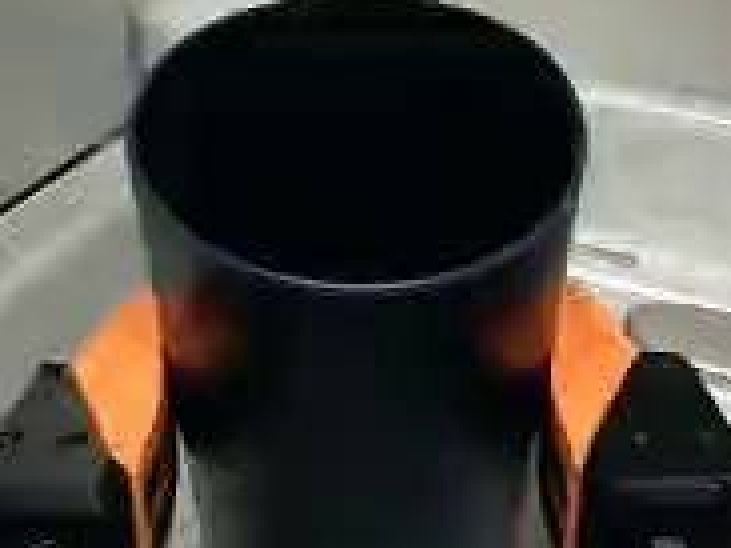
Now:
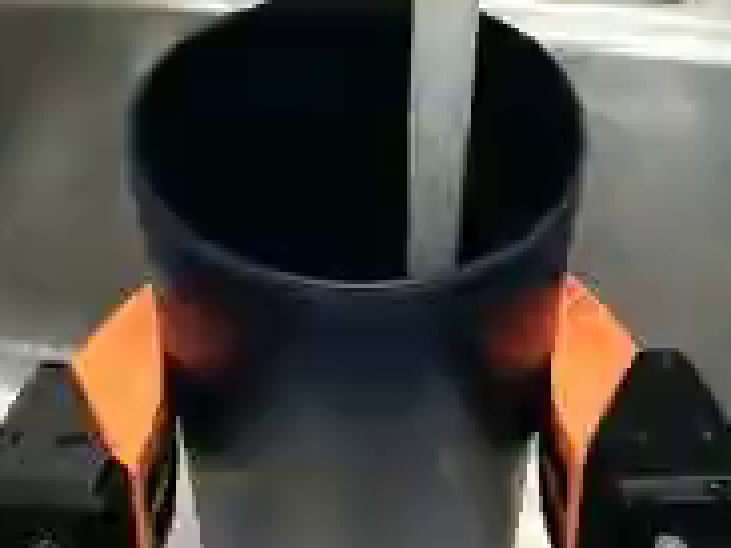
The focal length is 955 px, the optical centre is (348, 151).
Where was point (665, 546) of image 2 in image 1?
on the gripper
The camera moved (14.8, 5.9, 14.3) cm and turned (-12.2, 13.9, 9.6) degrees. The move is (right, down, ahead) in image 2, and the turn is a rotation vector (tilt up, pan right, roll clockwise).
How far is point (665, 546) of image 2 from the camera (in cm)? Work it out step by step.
Match in image 1: it moves with the camera, so can't triangulate
Depth ≈ 12.4 cm
